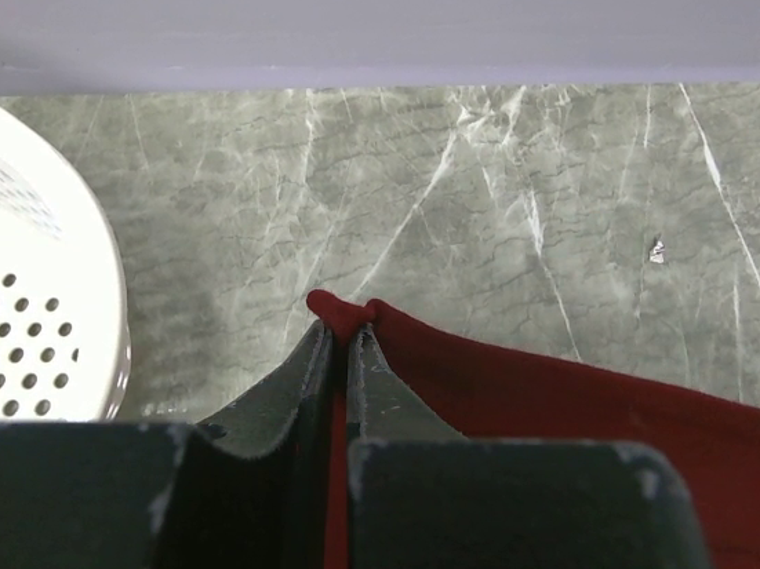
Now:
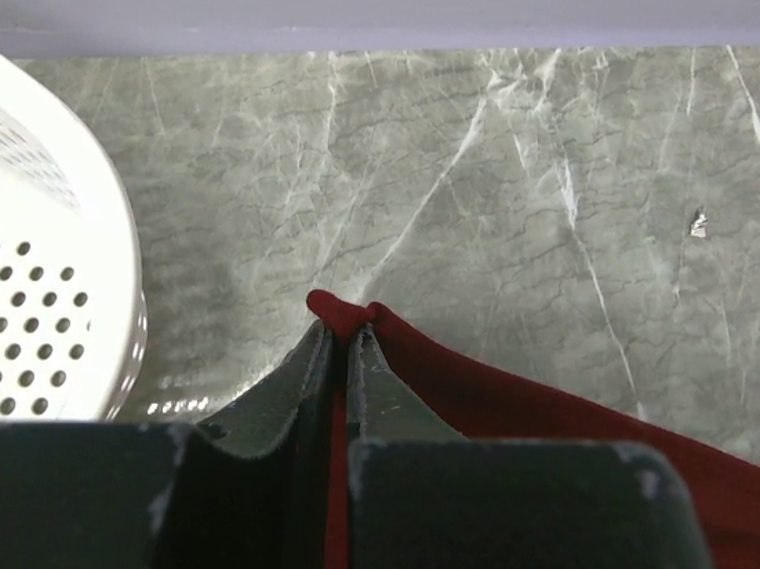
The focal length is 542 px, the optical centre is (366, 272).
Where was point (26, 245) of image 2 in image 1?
[12, 277]
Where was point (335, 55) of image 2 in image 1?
[313, 92]
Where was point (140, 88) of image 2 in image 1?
[124, 124]
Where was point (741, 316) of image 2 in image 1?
[698, 337]
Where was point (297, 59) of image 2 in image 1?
[276, 96]
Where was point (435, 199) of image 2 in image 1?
[408, 229]
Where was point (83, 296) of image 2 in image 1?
[67, 326]
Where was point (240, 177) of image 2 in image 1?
[221, 209]
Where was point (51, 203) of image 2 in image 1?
[37, 236]
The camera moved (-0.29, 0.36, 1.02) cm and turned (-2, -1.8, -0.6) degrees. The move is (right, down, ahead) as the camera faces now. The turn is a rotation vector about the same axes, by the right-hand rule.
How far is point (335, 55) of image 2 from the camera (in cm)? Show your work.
Same point in image 1: (313, 92)
Lens distortion: small
Corrected for the turn = (313, 92) rotated by (2, 1.8, 0.6) degrees = (332, 71)
Shift in y = 71 - 55 = 16 px
Pixels from centre = 71 - 272 = -201 px
Depth = (focal length · move down - pixels from centre · move ahead) / shift = (542 · 0.36 - (-201) · 1.02) / 16 = (195.12 - (-205.02)) / 16 = 400.14 / 16 = 25.0 cm
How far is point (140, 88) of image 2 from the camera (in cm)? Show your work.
Same point in image 1: (124, 124)
Lens distortion: small
Corrected for the turn = (124, 124) rotated by (2, 1.8, 0.6) degrees = (143, 103)
Shift in y = 103 - 88 = 15 px
Pixels from centre = 103 - 272 = -169 px
Depth = (focal length · move down - pixels from centre · move ahead) / shift = (542 · 0.36 - (-169) · 1.02) / 15 = (195.12 - (-172.38)) / 15 = 367.5 / 15 = 24.5 cm
